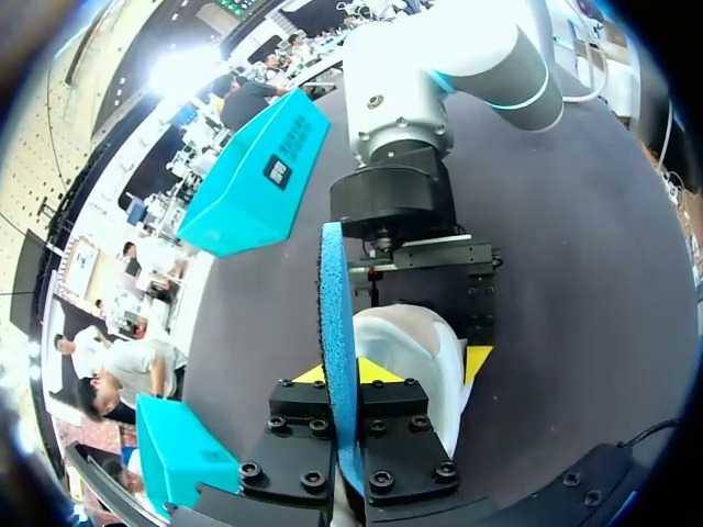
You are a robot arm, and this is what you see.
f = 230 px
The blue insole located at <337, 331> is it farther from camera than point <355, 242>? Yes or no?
No
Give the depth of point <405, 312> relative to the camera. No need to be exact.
12 centimeters
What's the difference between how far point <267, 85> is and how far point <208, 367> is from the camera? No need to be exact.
88 centimeters
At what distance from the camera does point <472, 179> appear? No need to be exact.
24 centimeters
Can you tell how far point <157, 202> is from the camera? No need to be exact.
353 centimeters
